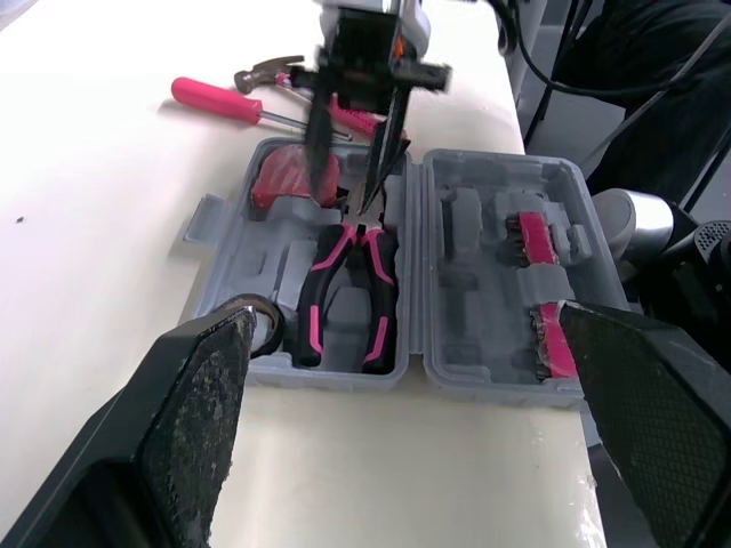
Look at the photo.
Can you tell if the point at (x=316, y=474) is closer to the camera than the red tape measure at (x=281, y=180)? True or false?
true

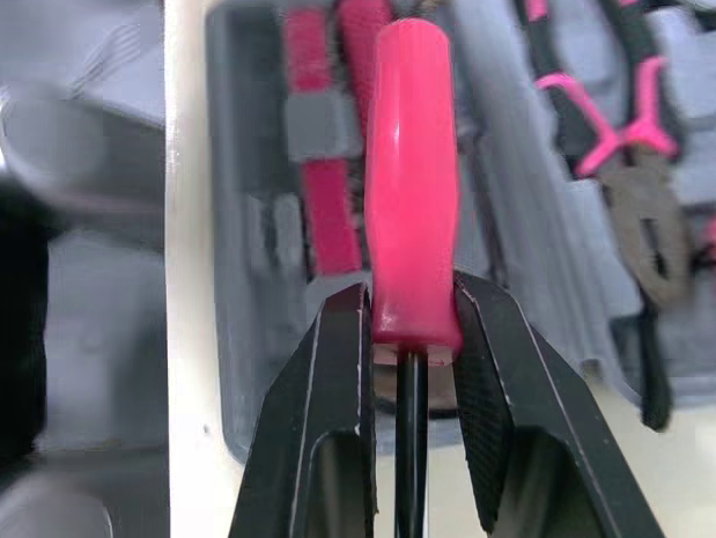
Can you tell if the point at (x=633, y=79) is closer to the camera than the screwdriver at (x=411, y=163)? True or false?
false

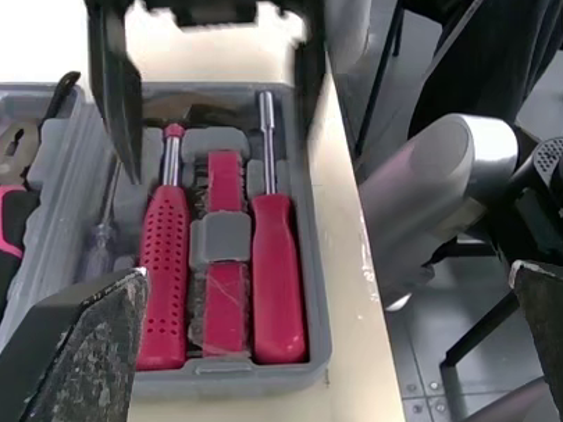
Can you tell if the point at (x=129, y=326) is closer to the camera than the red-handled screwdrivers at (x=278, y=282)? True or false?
true

